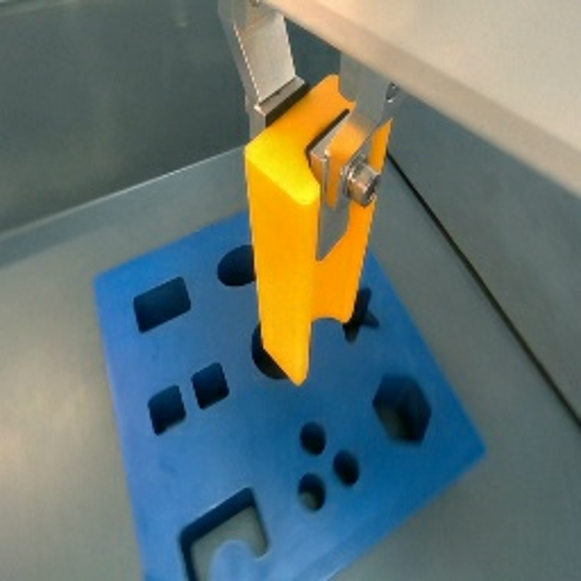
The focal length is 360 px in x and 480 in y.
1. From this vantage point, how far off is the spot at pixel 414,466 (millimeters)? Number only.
241
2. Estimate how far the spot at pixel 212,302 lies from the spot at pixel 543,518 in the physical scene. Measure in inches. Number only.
11.5
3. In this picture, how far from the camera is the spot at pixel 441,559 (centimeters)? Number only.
26.1
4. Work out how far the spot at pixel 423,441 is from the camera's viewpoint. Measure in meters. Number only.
0.248
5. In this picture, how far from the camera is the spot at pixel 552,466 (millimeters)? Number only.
292
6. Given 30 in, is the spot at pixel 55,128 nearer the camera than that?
Yes.
